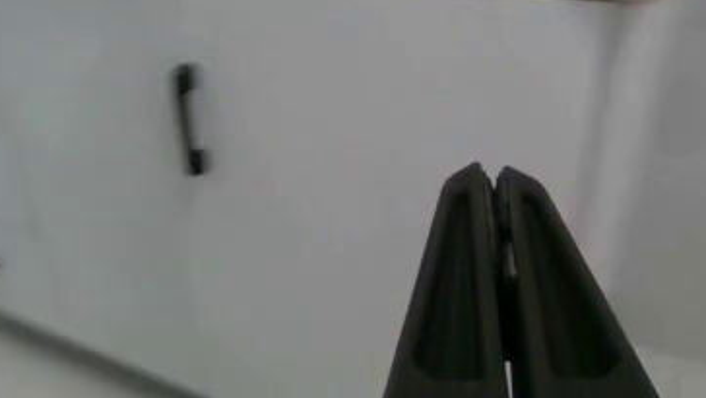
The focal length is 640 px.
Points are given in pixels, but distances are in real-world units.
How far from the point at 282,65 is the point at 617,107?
1.065ft

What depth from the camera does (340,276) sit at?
2.377 ft

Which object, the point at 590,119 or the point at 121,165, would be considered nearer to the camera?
the point at 590,119

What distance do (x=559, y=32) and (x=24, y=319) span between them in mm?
1107

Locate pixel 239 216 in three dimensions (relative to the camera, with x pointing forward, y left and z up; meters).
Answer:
(0.769, 0.131, -0.021)

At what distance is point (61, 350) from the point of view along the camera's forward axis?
1.250 meters

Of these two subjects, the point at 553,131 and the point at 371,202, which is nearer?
the point at 553,131

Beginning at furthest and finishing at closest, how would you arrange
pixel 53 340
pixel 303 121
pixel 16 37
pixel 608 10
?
pixel 53 340
pixel 16 37
pixel 303 121
pixel 608 10

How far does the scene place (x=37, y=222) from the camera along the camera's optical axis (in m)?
1.027

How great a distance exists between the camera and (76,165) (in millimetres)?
906

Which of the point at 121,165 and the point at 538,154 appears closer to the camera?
the point at 538,154

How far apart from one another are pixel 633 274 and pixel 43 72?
1.061 meters

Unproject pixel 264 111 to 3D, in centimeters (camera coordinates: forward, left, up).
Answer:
(67.4, 8.9, 9.0)

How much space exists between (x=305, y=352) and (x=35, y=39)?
50.9 cm

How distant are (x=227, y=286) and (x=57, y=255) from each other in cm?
36.0

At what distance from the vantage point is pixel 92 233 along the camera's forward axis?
0.964 m

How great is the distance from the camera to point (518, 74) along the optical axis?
1.680 ft

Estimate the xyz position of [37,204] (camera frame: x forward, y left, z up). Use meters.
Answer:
(1.004, 0.461, -0.009)

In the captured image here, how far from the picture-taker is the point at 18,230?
107.2 centimetres

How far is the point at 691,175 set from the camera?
106.2 cm

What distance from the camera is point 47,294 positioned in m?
1.121

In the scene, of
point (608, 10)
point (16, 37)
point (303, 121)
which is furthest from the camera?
point (16, 37)

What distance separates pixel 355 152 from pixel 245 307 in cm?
30.8
